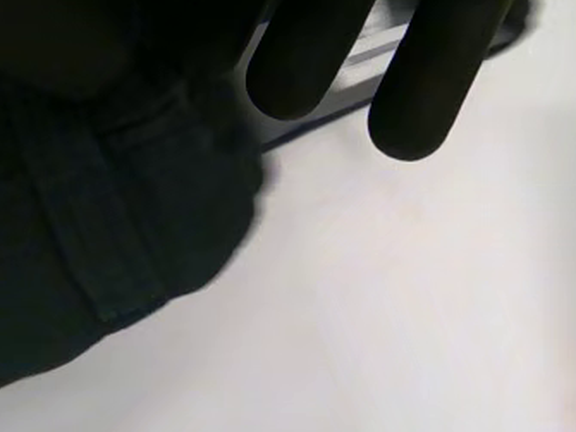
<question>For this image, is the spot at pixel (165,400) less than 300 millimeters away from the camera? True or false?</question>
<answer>True</answer>
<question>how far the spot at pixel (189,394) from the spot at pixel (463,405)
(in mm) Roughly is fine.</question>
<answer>About 132 millimeters</answer>
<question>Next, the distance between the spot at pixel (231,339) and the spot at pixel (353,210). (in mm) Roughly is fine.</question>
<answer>About 76 millimeters</answer>
